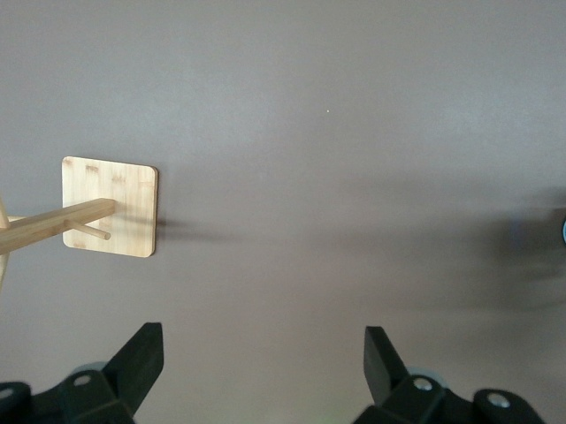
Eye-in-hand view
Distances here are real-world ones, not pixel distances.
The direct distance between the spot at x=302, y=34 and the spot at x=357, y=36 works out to 3.4 in.
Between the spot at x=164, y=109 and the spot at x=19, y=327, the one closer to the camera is the spot at x=164, y=109.
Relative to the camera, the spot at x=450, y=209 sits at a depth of 22.4 in.
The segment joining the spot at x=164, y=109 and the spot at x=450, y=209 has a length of 19.7 in.
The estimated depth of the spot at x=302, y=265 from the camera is 23.6 in.
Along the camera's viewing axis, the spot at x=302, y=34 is 20.7 in out.
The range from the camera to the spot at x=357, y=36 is 20.6 in.
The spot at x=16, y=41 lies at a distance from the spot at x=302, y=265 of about 23.3 in.
